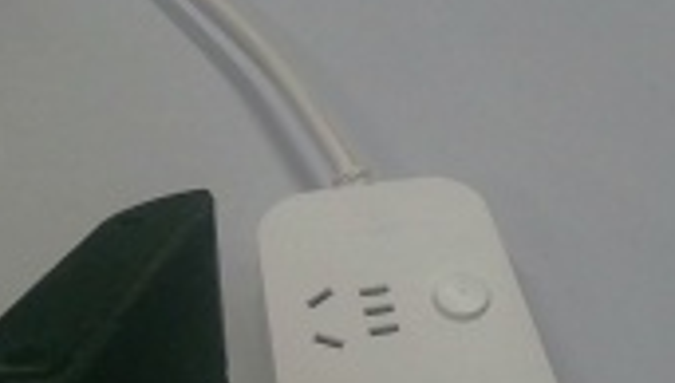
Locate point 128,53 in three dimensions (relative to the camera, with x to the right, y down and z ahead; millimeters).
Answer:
(-80, -54, 345)

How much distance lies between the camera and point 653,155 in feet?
1.01

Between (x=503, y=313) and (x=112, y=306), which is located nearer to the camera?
(x=112, y=306)

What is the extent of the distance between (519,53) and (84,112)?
171 millimetres

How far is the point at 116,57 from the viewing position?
344mm

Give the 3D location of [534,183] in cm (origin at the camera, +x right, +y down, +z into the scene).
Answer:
(7.0, -0.3, 29.9)

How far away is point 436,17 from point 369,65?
0.05 metres

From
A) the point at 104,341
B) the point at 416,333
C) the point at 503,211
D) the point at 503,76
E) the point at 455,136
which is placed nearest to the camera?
the point at 104,341

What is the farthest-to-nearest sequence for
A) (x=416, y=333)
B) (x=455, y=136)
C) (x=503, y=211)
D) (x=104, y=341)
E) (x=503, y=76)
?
(x=503, y=76)
(x=455, y=136)
(x=503, y=211)
(x=416, y=333)
(x=104, y=341)

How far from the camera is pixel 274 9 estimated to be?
1.208ft

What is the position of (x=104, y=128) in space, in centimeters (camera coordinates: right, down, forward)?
(-8.1, -2.2, 31.5)

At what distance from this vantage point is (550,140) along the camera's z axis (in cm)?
31.4

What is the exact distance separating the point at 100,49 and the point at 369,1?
0.11 meters

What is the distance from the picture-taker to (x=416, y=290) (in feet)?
0.74

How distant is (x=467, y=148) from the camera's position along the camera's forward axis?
31.1 centimetres

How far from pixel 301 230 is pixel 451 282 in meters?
0.04

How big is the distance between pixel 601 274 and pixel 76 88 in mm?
202

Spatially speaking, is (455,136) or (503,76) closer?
(455,136)

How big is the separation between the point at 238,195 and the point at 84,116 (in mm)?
69

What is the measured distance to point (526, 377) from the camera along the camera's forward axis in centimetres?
20.6

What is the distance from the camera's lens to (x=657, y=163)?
0.31 m

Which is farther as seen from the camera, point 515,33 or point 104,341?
point 515,33

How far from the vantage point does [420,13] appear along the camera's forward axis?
36.8 centimetres
